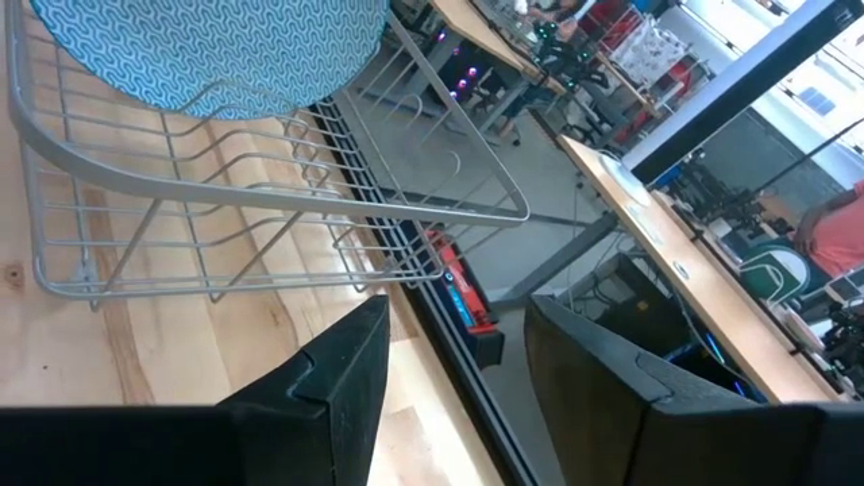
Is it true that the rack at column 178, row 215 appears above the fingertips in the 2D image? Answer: Yes.
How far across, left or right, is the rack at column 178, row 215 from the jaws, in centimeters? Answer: The lateral move that lines the hand up with the rack at column 178, row 215 is 19.3 cm to the left.
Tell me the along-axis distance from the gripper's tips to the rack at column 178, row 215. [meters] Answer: Along the gripper's pointing direction, the rack at column 178, row 215 lies ahead of the fingertips by 0.208 m.
